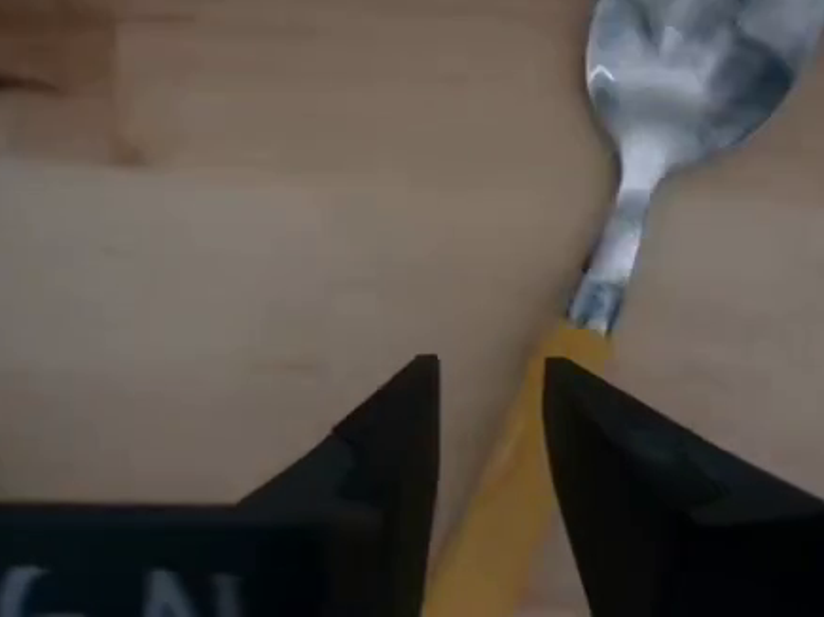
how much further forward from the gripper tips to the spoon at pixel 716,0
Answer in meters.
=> 0.038 m.
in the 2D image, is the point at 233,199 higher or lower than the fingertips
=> Higher.
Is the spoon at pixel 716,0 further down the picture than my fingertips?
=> No.
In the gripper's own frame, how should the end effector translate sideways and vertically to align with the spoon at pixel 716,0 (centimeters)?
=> Right by 4.5 cm; up by 6.7 cm.
